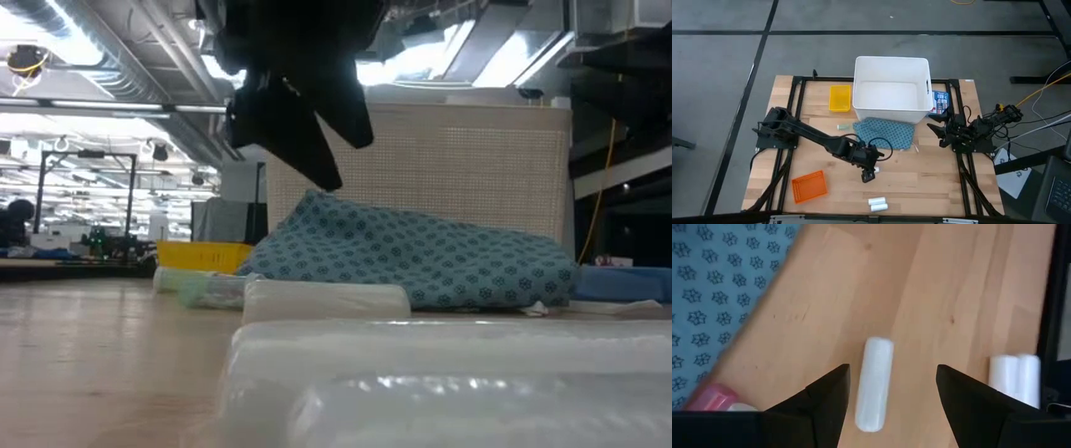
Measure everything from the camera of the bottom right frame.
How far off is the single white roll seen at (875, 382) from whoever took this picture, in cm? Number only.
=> 18.7
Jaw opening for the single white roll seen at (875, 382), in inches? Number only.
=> 1.1
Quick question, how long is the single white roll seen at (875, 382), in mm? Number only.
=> 85
